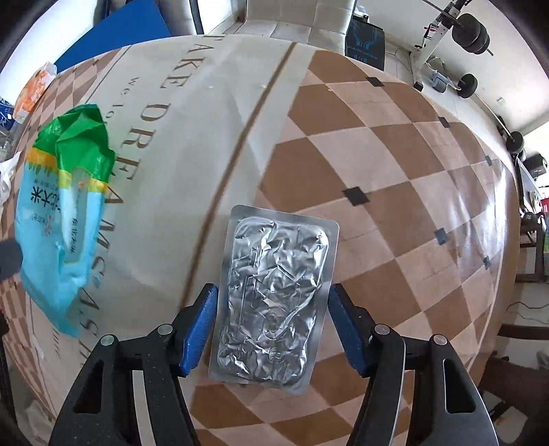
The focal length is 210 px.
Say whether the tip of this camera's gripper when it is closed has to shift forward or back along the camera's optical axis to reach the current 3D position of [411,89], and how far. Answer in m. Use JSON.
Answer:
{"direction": "forward", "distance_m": 0.022}

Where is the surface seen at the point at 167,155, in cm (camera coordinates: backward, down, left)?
(-14.2, -6.1, 8.2)

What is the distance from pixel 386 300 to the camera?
132 millimetres

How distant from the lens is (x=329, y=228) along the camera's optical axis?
4.80 inches

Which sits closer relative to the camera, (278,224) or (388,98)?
(278,224)

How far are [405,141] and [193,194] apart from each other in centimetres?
17.7

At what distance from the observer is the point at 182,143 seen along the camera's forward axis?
143 millimetres

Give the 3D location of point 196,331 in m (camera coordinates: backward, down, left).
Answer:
(-0.078, 0.041, 0.032)

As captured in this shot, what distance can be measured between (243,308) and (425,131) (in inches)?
8.41

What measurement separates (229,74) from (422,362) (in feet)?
0.79

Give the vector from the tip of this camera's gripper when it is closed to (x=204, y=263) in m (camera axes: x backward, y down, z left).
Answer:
(-0.005, -0.016, 0.047)

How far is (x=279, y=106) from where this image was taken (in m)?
0.14

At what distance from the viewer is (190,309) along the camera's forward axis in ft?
0.28

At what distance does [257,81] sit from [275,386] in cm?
22.7

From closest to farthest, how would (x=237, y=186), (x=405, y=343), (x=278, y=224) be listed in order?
(x=405, y=343)
(x=278, y=224)
(x=237, y=186)

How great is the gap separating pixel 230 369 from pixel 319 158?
0.15 metres

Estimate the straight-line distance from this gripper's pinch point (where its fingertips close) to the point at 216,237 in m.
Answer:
0.05

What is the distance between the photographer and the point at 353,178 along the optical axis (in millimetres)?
139

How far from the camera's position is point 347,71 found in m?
0.15

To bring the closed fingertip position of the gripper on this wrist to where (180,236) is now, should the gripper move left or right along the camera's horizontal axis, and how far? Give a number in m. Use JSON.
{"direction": "left", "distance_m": 0.065}

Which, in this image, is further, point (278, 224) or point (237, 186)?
point (237, 186)

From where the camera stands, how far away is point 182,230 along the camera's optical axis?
136 mm

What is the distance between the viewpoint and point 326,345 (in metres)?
0.12

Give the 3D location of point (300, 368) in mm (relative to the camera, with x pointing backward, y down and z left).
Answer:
(-103, 77, -16)

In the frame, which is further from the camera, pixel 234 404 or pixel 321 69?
pixel 321 69

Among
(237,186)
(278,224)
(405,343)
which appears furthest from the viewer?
(237,186)

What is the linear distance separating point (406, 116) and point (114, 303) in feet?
0.99
